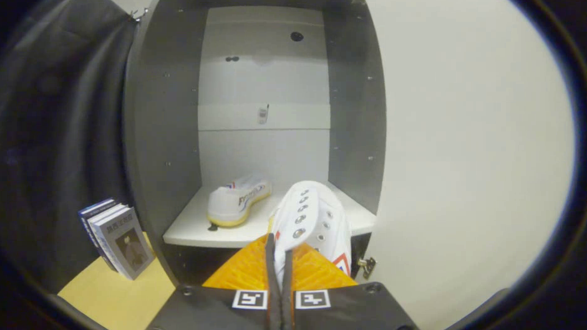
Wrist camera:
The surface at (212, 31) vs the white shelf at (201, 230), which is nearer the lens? The white shelf at (201, 230)
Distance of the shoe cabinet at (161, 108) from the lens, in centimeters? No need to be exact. 26 centimeters
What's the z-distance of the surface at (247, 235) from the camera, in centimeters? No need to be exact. 27 centimeters
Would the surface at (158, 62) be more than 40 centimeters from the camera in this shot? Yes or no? No
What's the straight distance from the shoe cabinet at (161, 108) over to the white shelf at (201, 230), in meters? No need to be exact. 0.23 meters
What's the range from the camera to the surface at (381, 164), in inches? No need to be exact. 12 inches
